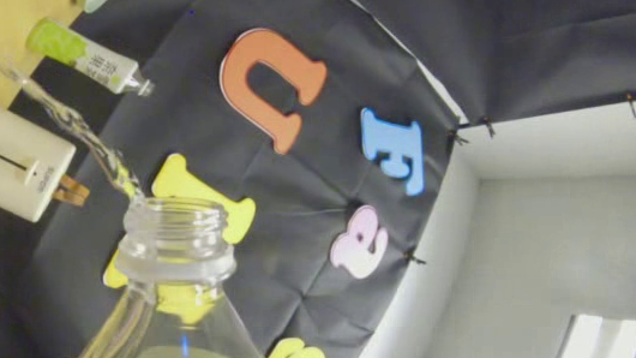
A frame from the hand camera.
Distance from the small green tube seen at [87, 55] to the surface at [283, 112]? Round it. 0.6m
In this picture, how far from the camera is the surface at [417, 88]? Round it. 1.4m
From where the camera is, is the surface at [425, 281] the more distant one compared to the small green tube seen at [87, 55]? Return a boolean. true
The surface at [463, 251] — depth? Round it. 2.1m
